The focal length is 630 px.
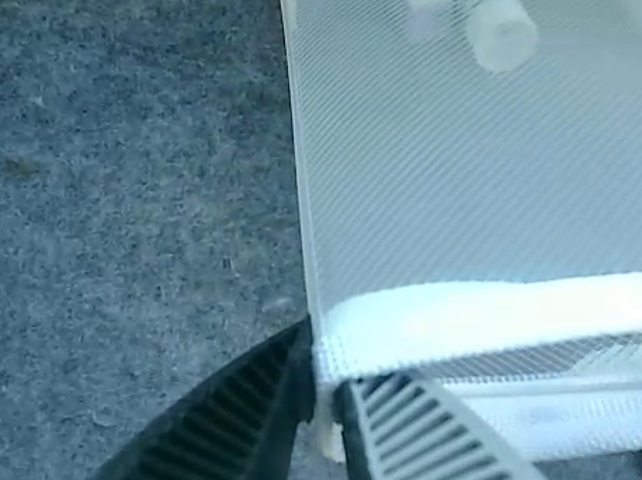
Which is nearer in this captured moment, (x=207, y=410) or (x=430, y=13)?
(x=207, y=410)

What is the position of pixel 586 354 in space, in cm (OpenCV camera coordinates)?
(5.4, 2.3, 12.8)

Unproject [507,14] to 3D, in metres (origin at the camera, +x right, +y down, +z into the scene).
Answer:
(0.063, -0.076, 0.214)

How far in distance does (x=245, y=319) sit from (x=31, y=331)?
3.55 inches

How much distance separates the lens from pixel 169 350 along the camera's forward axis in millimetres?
262

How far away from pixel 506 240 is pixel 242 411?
0.106 meters

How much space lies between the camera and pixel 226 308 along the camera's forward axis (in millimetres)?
260

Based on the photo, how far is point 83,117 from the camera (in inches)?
10.53

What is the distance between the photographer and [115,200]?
26.5 cm

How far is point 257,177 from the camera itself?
26.0 cm

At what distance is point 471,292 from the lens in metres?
0.126

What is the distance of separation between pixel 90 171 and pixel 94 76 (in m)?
0.040

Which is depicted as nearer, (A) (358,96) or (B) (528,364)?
(B) (528,364)

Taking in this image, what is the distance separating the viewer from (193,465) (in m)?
0.093

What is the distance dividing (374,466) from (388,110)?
13.9 cm

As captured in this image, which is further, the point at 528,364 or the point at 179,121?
the point at 179,121

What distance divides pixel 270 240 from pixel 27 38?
0.436ft

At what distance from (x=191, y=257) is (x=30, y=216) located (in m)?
0.070

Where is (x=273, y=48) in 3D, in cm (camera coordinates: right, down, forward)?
(-1.9, -7.8, 26.1)

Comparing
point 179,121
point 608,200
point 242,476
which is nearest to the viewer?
point 242,476

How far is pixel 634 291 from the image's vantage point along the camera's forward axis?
0.407ft

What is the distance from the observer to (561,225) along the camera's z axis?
0.607 ft

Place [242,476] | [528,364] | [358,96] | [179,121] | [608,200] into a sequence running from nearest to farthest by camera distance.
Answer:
[242,476] < [528,364] < [608,200] < [358,96] < [179,121]
